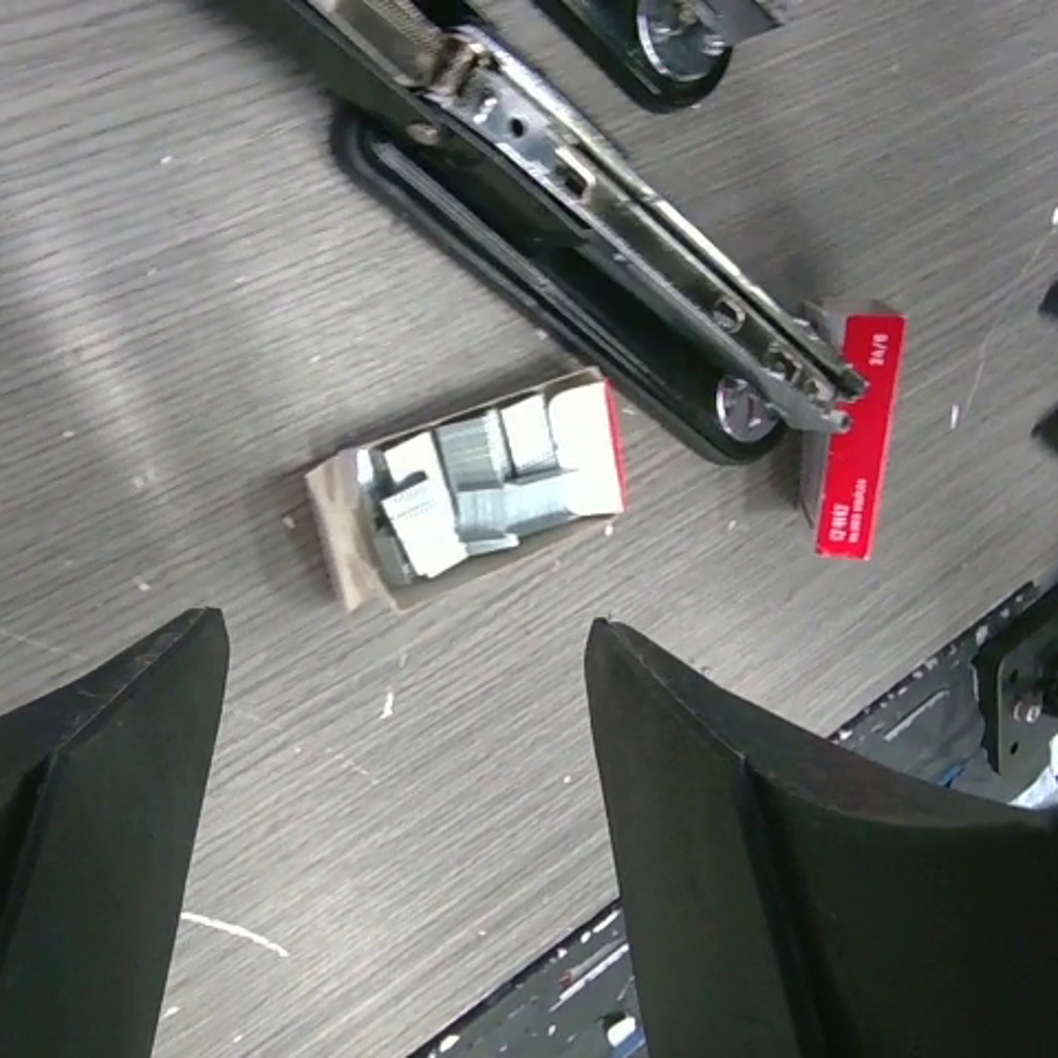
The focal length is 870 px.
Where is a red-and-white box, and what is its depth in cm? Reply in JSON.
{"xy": [843, 472], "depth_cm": 23.7}
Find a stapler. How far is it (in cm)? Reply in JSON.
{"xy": [455, 133], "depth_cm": 16.2}
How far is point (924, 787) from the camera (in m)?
0.08
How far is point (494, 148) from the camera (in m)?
0.16
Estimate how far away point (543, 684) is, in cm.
24.6
